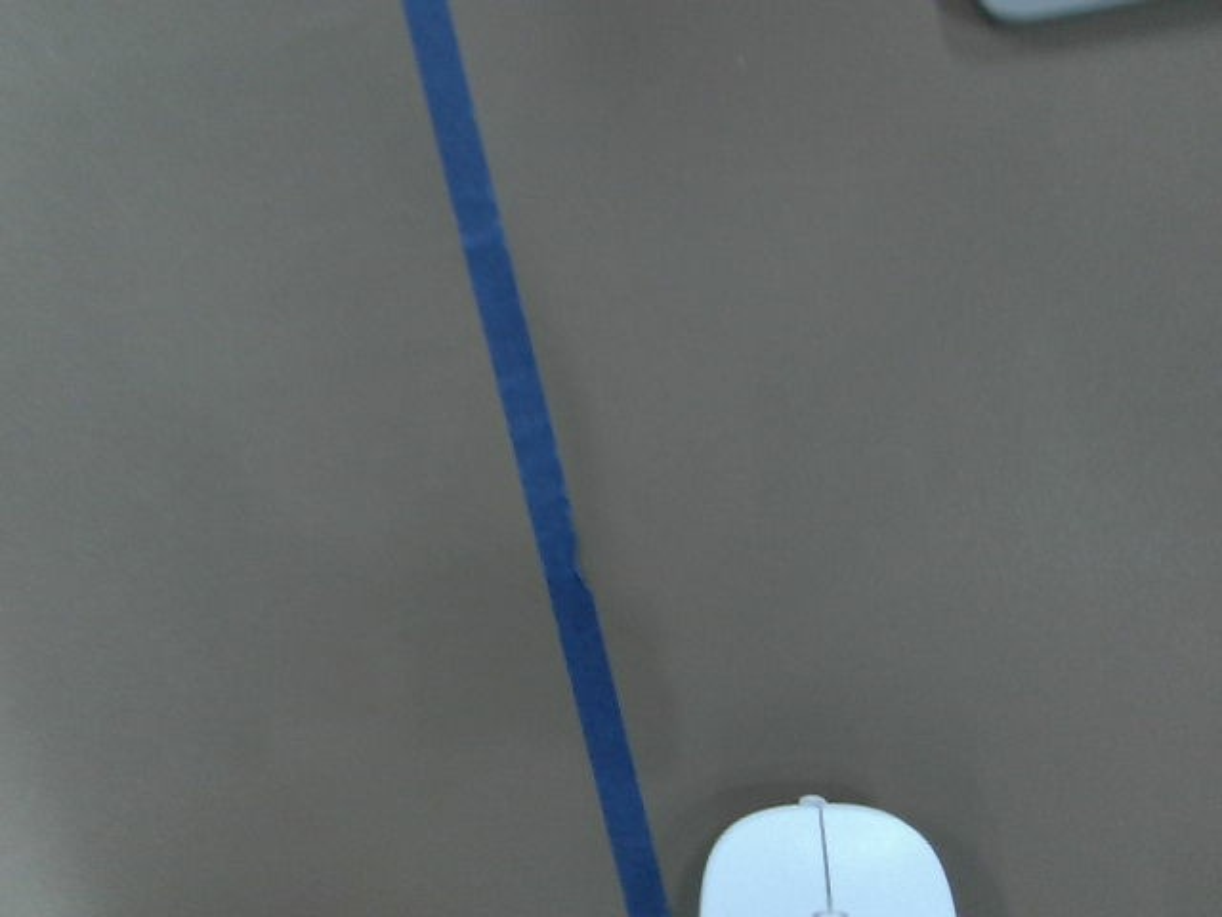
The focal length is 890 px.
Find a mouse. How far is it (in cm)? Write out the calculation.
Position in the image: (816, 858)
Endpoints: (709, 855), (936, 855)
Size in pixels = 936 - 709 = 227 px
Physical size ≈ 5.0 cm
Depth = focal length * physical size / size in pixels = 890 * 5.0 / 227 = 19.6 cm
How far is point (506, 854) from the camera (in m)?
0.22
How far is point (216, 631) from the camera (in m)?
0.22
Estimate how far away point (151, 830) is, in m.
0.22
